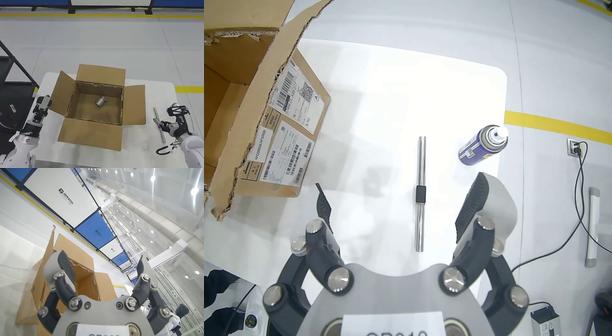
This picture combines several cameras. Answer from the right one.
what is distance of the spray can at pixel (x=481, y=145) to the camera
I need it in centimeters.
23.4 centimeters

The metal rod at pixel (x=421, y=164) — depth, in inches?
12.3 inches

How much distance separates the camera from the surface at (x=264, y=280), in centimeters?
29.1 centimeters

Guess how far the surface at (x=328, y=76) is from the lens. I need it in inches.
14.0 inches

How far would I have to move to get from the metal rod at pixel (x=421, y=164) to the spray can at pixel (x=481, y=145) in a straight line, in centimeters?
12.0 centimeters

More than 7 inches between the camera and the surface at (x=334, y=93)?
yes

